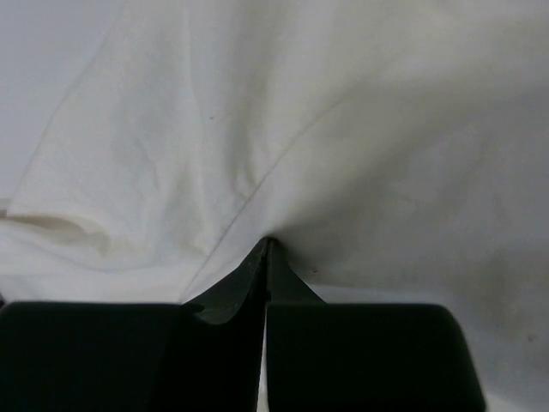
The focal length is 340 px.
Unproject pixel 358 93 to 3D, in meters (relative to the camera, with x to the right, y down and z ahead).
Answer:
(0.023, -0.033, 0.103)

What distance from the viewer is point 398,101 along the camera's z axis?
9.8 centimetres

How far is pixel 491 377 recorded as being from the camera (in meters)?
0.133

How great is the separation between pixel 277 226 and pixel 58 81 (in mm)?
122

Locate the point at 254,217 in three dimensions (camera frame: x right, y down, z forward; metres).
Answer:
(-0.012, 0.006, 0.143)

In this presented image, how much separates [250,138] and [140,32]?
2.22 inches

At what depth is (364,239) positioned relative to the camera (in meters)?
0.128

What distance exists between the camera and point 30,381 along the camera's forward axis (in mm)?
30

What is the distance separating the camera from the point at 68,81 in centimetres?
15.2

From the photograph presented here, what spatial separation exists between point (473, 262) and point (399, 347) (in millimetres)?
99

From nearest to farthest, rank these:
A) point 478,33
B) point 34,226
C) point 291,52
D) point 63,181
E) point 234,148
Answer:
1. point 478,33
2. point 291,52
3. point 234,148
4. point 63,181
5. point 34,226

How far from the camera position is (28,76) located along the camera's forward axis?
16.2 cm

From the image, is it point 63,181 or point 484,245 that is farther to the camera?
point 63,181

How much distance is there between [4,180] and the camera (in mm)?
227

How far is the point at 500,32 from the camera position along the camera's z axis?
0.082m

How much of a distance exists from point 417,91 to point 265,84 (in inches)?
1.92

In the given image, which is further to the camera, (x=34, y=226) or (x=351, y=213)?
(x=34, y=226)
